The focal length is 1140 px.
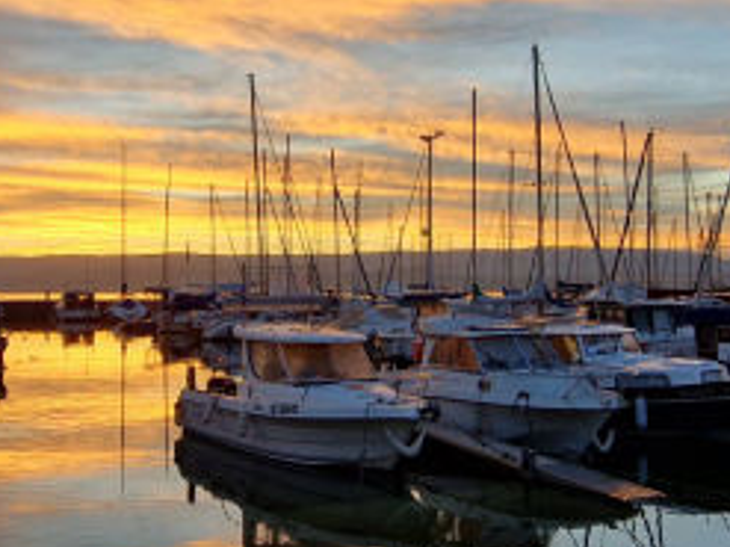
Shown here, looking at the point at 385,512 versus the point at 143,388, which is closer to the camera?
the point at 385,512

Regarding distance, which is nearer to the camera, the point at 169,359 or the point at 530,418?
the point at 530,418

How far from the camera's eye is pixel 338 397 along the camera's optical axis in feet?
75.2

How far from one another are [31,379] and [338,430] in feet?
87.8

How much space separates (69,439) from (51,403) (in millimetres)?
8670

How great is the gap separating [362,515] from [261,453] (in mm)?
3919

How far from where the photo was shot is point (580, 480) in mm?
22600

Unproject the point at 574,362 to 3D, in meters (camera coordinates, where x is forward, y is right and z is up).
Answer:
(27.74, 4.84, -2.11)

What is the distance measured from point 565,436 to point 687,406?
3.64 m

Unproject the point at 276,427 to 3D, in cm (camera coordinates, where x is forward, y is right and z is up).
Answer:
(2336, -190, -317)

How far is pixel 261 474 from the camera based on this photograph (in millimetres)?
23479

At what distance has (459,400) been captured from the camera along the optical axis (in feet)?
88.8

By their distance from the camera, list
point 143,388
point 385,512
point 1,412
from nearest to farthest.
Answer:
point 385,512
point 1,412
point 143,388

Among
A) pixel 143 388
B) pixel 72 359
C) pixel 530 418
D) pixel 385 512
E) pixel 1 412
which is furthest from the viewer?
pixel 72 359

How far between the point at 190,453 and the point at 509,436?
7.28 m

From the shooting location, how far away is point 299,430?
23049 mm

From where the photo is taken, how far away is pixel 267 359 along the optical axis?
2552 centimetres

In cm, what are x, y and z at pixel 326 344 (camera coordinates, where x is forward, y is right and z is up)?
(2511, -94, -158)

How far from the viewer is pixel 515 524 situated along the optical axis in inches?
797

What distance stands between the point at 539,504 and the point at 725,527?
3.43 metres

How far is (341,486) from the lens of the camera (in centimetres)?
2261

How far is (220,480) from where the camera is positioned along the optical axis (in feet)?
76.3

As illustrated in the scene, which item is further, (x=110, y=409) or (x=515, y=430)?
(x=110, y=409)
